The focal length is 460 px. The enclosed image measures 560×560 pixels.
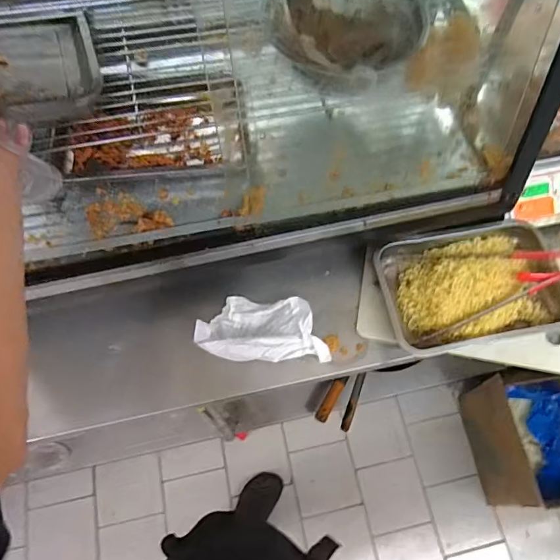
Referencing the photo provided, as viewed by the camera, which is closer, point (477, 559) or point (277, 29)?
point (277, 29)

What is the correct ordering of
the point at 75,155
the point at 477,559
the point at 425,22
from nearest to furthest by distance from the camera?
the point at 425,22 < the point at 75,155 < the point at 477,559

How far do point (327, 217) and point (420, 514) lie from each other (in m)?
1.18

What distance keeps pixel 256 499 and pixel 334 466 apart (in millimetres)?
274

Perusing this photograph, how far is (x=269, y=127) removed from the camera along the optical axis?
0.79m

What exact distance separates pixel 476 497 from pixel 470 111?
4.015ft

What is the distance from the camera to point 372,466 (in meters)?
1.48

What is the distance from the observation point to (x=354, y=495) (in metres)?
1.44

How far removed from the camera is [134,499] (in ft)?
4.75

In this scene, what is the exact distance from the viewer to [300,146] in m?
0.79

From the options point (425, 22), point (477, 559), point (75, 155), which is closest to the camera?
point (425, 22)

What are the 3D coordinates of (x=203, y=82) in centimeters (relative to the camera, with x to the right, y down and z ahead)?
(-11.8, -31.0, 74.9)

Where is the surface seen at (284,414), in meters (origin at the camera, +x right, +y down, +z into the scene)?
(0.018, 0.448, 1.489)

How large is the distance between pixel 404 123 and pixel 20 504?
1473mm

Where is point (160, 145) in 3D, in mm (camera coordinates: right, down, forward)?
(-196, -220, 786)

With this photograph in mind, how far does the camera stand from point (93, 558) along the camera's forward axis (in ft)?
4.57

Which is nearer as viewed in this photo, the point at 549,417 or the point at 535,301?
the point at 535,301

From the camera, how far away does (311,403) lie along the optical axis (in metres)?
1.51

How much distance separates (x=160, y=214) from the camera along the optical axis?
714 mm

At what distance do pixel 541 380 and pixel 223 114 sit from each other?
49.89 inches

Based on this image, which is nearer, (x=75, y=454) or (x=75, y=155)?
(x=75, y=155)

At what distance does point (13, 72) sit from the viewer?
0.69 meters

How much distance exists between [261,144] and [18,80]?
351mm
